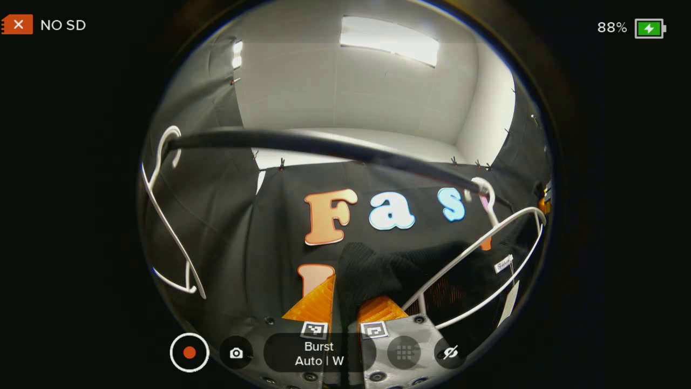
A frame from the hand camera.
Query: If you measured from the camera, how much farther would the point at x=458, y=234 be than the point at x=292, y=296, in mm? Roughly is fine. Use a full sentence.
Result: How much farther the point at x=458, y=234 is than the point at x=292, y=296 from the camera: 144 mm.
Query: If you measured from the camera, how much farther would the point at x=403, y=236 be than the point at x=396, y=323, in mm? Roughly is fine. Use a full sentence.
Result: How much farther the point at x=403, y=236 is than the point at x=396, y=323 from the camera: 639 mm.
Query: If you measured from the camera, how much farther would the point at x=407, y=218 be than the point at x=315, y=314, in mm? Roughly is fine. Use a full sentence.
Result: How much farther the point at x=407, y=218 is than the point at x=315, y=314 from the camera: 686 mm.
Query: Straight-line distance, the point at x=458, y=234 to the point at x=403, y=236, in mm? Roughly is fine. Use a full sentence.
Result: Taking depth into account, the point at x=458, y=234 and the point at x=403, y=236 are 285 mm apart.
Query: Distance, the point at x=315, y=314 to the point at x=396, y=323, in mm? Roughly is fine. Use a full sentence.
Result: The direct distance between the point at x=315, y=314 and the point at x=396, y=323 works out to 49 mm.
